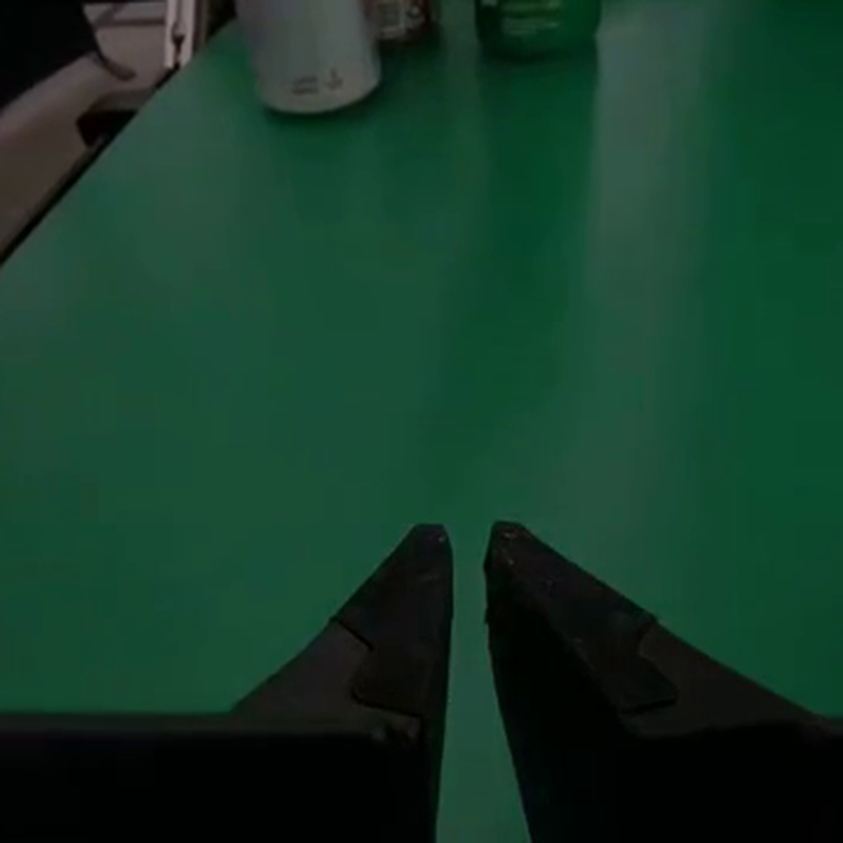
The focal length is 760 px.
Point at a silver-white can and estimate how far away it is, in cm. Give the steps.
Position in the image: (311, 41)
Edge pixels: (250, 55), (376, 55)
Apparent size = 376 - 250 = 126 px
Real size ≈ 6.2 cm
Depth = focal length * real size / apparent size = 760 * 6.2 / 126 = 37.4 cm
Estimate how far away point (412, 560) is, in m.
0.090
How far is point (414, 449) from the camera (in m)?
0.240
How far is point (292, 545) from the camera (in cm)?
22.3
